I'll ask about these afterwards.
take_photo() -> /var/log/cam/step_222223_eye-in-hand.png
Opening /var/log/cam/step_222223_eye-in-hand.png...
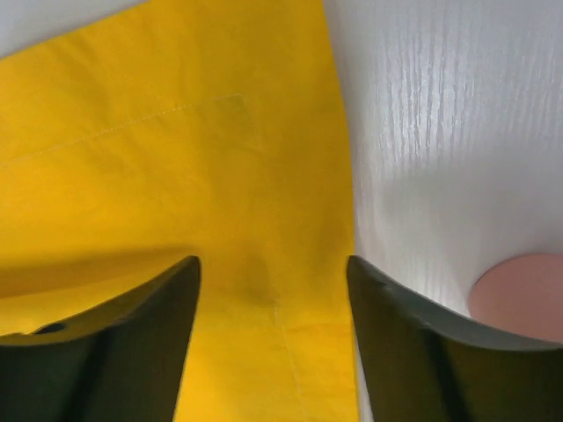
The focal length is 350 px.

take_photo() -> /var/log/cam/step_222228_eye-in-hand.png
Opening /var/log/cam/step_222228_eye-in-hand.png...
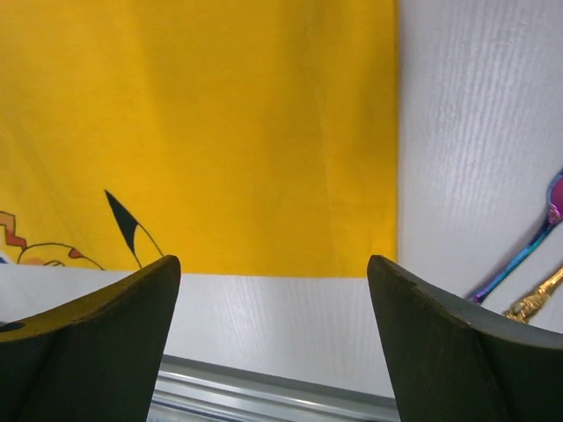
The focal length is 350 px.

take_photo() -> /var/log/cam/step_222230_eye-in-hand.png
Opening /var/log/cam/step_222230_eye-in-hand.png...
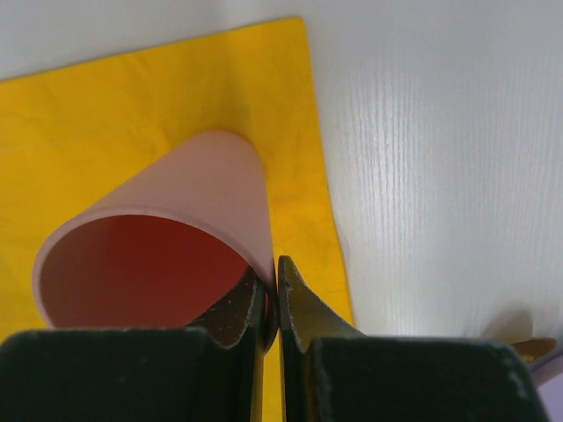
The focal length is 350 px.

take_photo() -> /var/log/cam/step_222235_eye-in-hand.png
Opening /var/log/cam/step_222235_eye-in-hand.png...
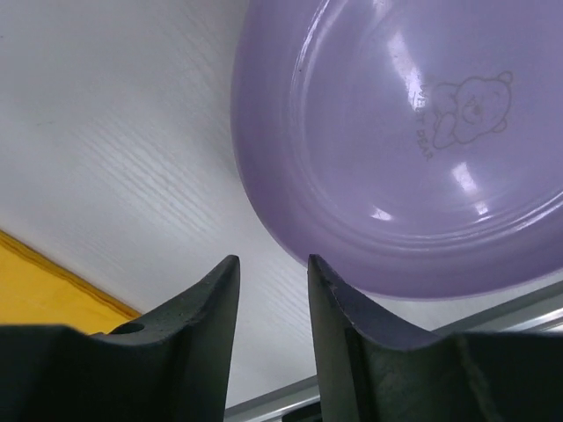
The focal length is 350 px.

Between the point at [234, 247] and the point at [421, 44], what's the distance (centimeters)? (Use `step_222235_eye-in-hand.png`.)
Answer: 13.7 cm.
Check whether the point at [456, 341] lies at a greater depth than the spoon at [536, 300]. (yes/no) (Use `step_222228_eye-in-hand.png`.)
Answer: No.
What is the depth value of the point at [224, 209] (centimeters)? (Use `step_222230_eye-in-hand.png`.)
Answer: 12.1 cm.
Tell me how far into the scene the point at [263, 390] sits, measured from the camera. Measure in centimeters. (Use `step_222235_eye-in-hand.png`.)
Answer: 30.4 cm.
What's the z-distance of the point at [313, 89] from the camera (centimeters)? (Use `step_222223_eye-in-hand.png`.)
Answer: 14.5 cm.
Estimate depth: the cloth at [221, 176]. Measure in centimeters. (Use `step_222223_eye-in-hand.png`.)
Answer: 16.9 cm.
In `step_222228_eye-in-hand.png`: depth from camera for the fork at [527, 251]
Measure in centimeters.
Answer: 20.6 cm.
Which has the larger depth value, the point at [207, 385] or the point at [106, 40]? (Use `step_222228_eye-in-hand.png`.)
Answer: The point at [207, 385].
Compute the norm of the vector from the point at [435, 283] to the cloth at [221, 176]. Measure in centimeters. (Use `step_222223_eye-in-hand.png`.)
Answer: 12.9 cm.
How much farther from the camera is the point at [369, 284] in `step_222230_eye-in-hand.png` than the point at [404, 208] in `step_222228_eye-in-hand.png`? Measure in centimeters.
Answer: 5.7 cm.
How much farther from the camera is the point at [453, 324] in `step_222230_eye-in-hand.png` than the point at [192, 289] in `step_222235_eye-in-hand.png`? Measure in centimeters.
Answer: 18.3 cm.
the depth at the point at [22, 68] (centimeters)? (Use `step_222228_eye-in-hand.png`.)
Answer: 23.1 cm.
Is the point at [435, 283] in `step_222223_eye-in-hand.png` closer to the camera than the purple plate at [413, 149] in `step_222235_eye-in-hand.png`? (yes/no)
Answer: No.
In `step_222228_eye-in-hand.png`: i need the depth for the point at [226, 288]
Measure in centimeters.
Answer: 29.0 cm.
